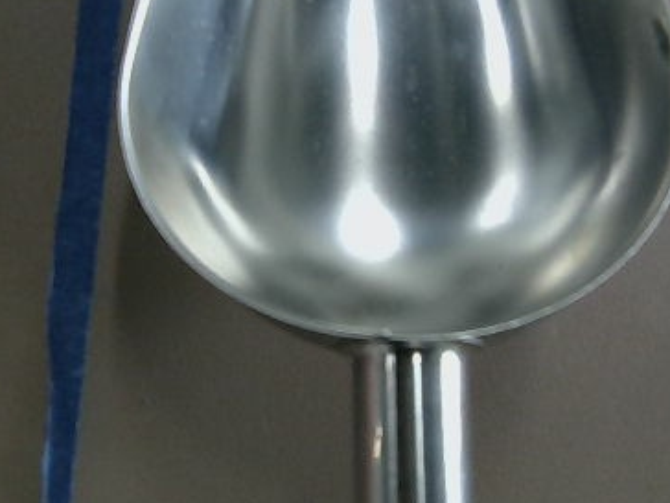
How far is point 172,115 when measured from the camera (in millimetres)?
161

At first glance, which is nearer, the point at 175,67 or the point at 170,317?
the point at 175,67

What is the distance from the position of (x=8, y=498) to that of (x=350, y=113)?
0.115 m

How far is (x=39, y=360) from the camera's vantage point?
194 mm

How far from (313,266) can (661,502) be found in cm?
10.7

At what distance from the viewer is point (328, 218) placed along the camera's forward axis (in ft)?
0.535

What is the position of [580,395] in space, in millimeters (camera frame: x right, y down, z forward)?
(58, 34, 201)

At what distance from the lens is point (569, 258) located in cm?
16.1

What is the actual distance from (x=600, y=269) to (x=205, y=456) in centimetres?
9.7

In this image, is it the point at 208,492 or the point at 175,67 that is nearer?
the point at 175,67

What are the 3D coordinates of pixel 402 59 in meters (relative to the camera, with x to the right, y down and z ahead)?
(0.014, -0.040, 0.174)

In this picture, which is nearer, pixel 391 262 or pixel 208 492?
pixel 391 262

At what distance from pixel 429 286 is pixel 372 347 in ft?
0.091

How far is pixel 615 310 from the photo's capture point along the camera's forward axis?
0.202 metres

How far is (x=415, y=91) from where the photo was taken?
17.2 cm

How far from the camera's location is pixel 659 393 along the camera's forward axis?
0.663ft

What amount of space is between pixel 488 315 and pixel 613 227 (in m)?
0.032

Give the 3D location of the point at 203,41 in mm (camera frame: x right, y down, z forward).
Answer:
(-26, -42, 169)

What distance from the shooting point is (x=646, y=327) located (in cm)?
20.2

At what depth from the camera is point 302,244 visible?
0.160 m
